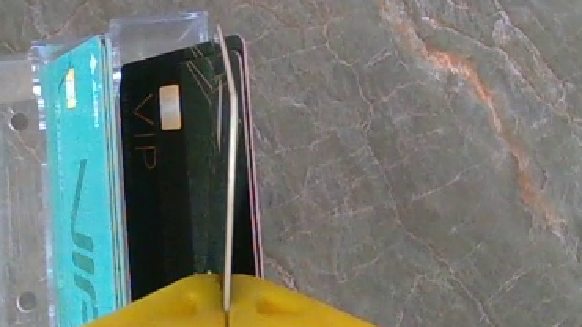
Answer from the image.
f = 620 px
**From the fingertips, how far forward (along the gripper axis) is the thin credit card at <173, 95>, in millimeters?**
Around 65 mm forward.

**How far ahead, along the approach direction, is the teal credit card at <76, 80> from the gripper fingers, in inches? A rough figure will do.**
3 in ahead.

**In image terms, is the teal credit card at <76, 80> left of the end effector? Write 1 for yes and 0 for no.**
1

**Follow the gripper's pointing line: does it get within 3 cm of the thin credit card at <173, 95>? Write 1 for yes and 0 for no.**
1

